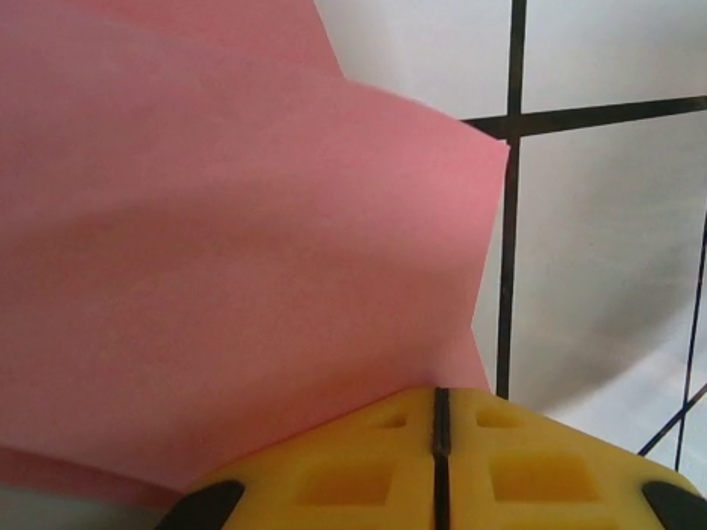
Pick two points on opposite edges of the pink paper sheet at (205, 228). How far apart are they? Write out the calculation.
True size ≈ 4.6 cm
Endpoints: (144, 481), (247, 59)
Size in the image = sqrt((247 - 144)^2 + (481 - 59)^2) = 434 px
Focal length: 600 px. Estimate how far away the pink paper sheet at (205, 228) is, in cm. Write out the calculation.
Distance from the camera = focal length * true size / size in the image = 600 * 4.6 / 434 = 6.4 cm
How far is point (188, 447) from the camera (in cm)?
6.6
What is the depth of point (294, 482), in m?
0.066
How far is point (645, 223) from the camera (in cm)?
14.8
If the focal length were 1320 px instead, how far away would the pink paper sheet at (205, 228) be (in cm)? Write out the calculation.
Distance from the camera = focal length * true size / size in the image = 1320 * 4.6 / 434 = 14.0 cm
